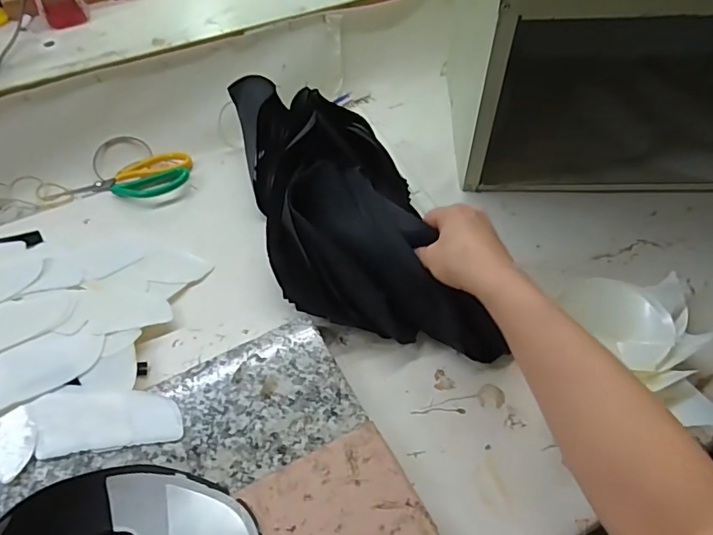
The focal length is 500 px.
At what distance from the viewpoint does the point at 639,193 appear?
0.62 meters

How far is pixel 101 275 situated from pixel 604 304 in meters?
0.54

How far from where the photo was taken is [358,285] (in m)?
0.49

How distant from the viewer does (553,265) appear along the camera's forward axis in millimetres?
577

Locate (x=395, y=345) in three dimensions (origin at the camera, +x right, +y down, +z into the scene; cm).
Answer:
(4.0, 8.1, 51.5)

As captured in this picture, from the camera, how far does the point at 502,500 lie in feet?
1.40

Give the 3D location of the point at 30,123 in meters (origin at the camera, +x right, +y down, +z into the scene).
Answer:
(-0.439, -0.195, 0.671)

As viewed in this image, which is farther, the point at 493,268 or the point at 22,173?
the point at 22,173

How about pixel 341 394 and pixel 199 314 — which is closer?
pixel 341 394

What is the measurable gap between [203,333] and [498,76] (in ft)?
1.35

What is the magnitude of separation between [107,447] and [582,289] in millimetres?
470

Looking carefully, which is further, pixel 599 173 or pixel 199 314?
pixel 599 173

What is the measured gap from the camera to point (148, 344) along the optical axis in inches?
20.31

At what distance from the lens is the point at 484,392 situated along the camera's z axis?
48.4cm

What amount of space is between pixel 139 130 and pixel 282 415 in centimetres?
50.3

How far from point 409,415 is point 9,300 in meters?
0.43

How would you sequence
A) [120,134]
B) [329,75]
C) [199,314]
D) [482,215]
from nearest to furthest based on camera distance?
1. [482,215]
2. [199,314]
3. [120,134]
4. [329,75]

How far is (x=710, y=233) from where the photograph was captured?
0.59m

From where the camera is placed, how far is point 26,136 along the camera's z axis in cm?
68.0

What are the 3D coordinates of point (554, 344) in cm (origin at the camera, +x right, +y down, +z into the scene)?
(13.7, 5.3, 34.5)

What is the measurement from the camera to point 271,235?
536 mm

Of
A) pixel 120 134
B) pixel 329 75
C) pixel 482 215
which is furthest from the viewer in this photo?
pixel 329 75

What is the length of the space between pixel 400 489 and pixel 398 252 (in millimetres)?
216
